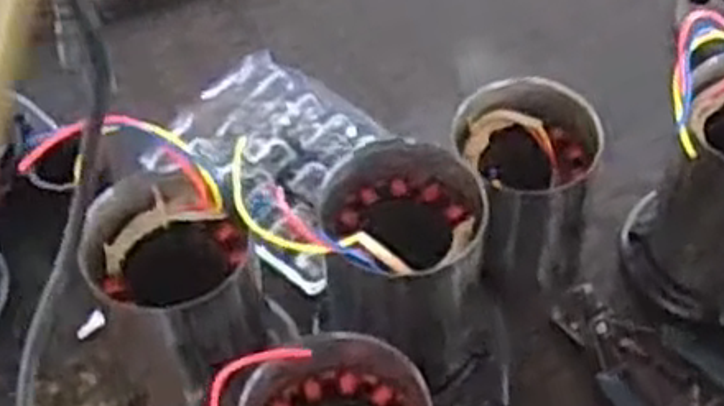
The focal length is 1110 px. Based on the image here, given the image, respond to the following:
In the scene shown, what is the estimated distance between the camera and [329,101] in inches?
33.02

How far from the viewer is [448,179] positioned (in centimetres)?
63.0

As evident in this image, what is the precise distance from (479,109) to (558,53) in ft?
0.686

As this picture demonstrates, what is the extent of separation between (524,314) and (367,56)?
0.268 meters

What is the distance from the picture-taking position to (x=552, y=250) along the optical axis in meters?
0.733

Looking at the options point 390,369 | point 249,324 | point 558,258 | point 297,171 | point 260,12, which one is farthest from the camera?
point 260,12

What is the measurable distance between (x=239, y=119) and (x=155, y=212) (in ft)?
0.676

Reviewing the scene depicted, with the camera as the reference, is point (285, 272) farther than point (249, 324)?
Yes

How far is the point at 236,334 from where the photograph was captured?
66.1 cm

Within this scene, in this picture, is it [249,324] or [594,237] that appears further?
[594,237]

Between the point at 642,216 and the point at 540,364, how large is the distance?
122mm

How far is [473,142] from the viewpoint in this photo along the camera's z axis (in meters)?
0.722

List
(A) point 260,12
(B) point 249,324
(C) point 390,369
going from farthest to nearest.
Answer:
(A) point 260,12 > (B) point 249,324 > (C) point 390,369

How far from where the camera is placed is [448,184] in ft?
2.076

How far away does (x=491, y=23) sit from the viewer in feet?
3.063

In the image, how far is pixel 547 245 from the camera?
2.410ft

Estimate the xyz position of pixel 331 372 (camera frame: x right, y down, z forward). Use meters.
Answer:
(-0.016, 0.089, 0.583)

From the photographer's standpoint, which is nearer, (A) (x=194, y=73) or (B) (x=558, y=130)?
(B) (x=558, y=130)

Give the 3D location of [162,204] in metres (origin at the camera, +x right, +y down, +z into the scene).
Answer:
(-0.113, 0.001, 0.636)

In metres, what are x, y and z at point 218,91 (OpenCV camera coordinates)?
(-0.106, -0.083, 0.829)

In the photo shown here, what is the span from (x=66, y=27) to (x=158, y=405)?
0.245 meters

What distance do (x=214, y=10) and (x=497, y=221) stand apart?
1.149ft

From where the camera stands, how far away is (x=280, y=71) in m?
0.845
